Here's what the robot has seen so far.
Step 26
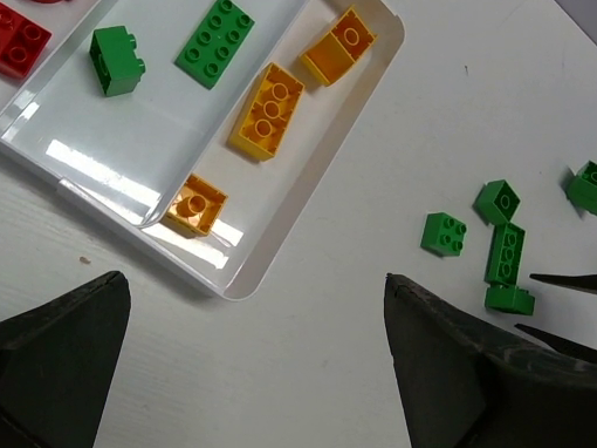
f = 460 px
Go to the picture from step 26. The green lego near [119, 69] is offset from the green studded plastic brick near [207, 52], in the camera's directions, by 4.6cm left, 3.0cm down and 4.9cm back.
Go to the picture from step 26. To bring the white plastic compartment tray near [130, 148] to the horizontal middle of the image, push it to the right.
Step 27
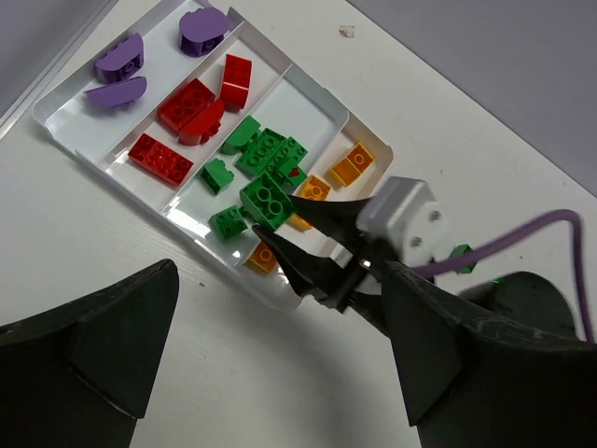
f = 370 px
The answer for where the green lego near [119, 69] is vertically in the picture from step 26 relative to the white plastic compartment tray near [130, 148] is up.
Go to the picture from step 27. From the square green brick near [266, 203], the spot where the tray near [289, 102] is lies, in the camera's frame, 2.1cm right, 14.7cm up and 16.2cm forward.
